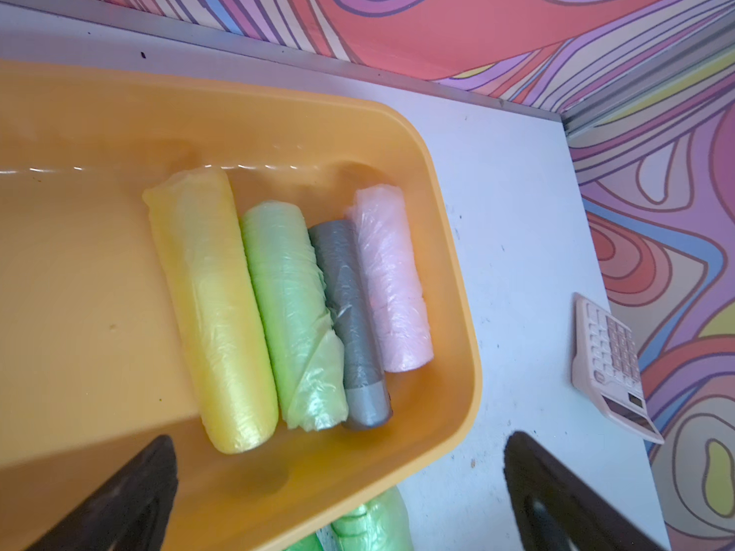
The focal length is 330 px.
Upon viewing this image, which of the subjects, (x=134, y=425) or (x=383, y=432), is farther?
(x=383, y=432)

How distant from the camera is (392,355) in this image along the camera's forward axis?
0.267m

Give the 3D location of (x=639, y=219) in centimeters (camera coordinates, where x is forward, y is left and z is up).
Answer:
(53.7, -40.2, 8.0)

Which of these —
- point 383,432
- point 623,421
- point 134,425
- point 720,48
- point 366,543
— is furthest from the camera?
point 720,48

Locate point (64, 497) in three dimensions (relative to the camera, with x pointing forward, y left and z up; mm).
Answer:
(177, 174, -120)

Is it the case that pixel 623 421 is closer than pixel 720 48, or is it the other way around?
pixel 623 421

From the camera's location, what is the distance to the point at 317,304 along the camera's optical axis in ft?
0.736

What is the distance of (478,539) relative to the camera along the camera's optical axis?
32.6 cm

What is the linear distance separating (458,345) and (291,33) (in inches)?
12.54

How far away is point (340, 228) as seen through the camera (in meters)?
0.251

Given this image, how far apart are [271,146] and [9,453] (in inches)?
9.44

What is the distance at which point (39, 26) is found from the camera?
0.211 m

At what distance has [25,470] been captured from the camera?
0.170 meters

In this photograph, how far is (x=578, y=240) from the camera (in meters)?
0.507

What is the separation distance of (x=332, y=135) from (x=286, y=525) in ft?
0.817

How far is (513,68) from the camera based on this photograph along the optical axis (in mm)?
450

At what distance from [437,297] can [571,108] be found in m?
0.481

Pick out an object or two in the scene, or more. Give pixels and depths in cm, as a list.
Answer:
- yellow roll (215,314): 19.3 cm
